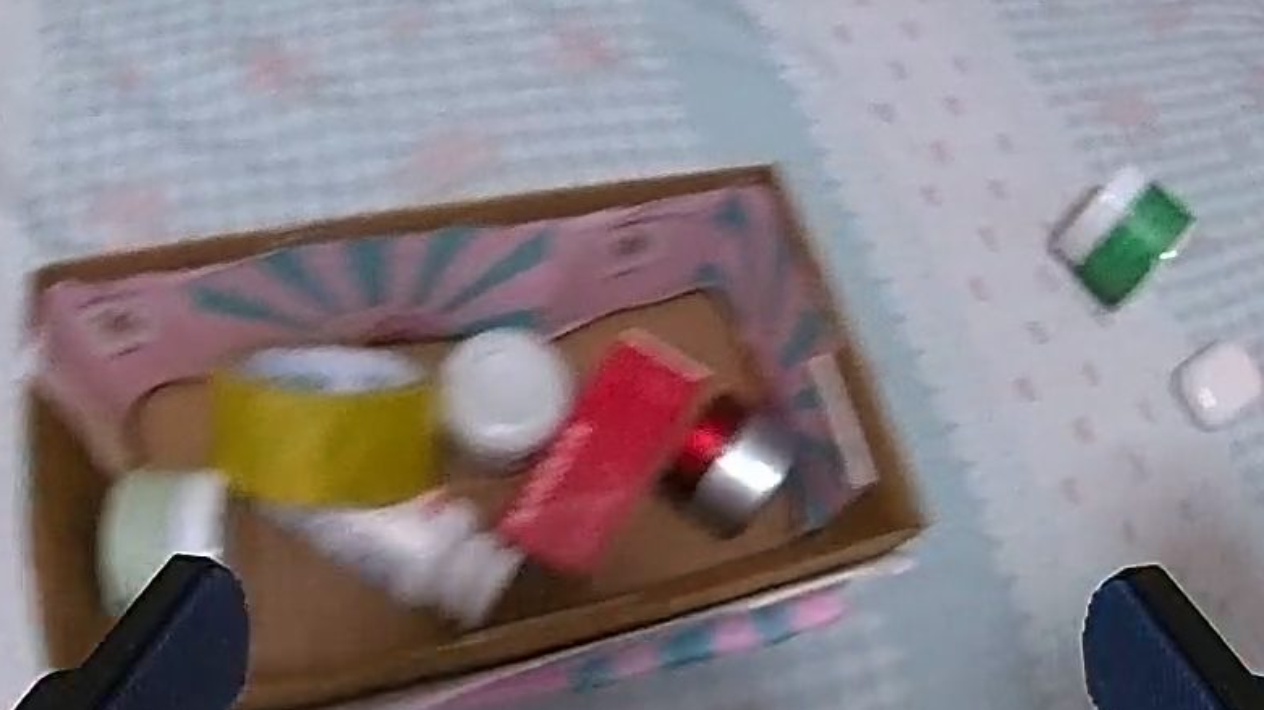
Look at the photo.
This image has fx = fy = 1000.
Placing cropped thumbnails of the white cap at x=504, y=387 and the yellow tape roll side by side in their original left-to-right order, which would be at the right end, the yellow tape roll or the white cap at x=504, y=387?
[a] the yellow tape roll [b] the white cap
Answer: b
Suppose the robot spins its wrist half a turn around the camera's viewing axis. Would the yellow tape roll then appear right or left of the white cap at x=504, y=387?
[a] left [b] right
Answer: b
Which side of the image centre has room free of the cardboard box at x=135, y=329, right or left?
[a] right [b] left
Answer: a
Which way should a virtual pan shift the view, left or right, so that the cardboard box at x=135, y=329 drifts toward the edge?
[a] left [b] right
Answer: b
